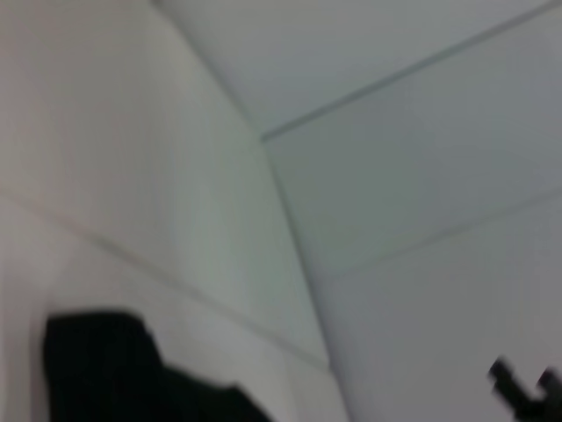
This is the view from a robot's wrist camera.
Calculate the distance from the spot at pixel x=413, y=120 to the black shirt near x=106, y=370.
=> 87cm
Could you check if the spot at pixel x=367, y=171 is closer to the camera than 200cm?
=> Yes
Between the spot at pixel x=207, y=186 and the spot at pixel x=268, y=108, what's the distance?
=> 46cm
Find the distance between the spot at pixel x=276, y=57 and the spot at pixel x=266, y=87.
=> 7cm
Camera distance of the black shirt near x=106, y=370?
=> 36cm
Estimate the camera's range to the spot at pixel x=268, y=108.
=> 115cm
